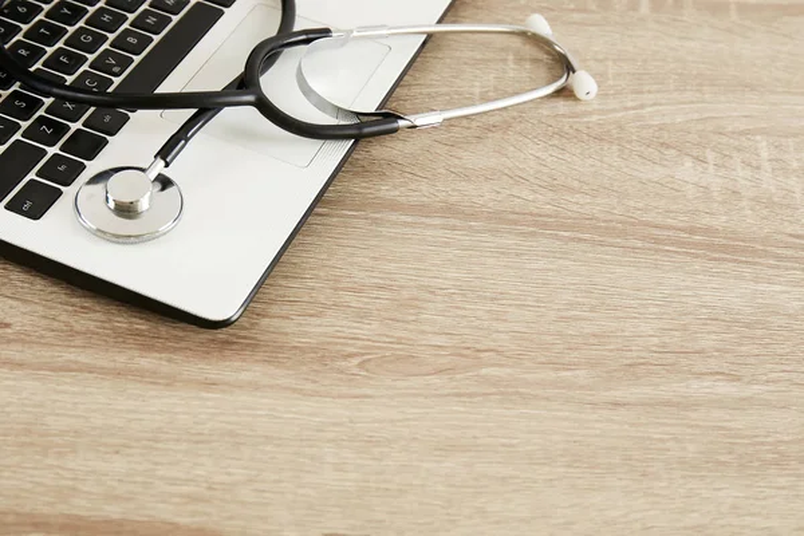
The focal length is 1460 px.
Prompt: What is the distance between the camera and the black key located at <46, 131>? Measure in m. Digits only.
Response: 0.597

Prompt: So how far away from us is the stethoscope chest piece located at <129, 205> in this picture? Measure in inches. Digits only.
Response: 22.6

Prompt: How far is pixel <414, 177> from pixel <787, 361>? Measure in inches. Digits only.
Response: 6.9

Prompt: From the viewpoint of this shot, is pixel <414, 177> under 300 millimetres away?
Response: No

